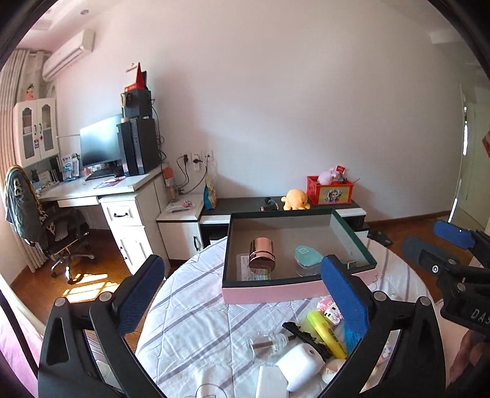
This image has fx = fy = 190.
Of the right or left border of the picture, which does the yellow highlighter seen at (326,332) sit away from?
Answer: Left.
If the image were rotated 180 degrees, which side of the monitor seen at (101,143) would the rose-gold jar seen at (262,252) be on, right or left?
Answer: Left.
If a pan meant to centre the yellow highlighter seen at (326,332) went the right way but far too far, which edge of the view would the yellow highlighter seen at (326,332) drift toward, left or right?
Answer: Left.
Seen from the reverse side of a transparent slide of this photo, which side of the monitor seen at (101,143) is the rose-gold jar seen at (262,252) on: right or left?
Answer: Left.
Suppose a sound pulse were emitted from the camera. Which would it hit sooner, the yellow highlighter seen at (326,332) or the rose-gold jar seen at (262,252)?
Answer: The yellow highlighter.
